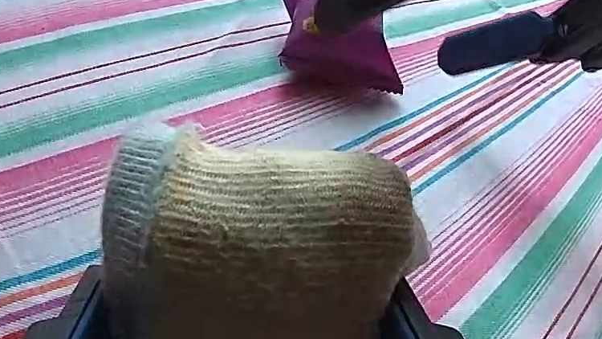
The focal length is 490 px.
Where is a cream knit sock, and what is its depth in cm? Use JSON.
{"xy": [260, 259], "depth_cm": 9.4}
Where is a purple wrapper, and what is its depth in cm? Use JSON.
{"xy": [358, 56], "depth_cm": 20.7}
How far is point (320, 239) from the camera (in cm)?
9.6
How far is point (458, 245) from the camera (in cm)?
16.4
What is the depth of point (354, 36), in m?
0.203
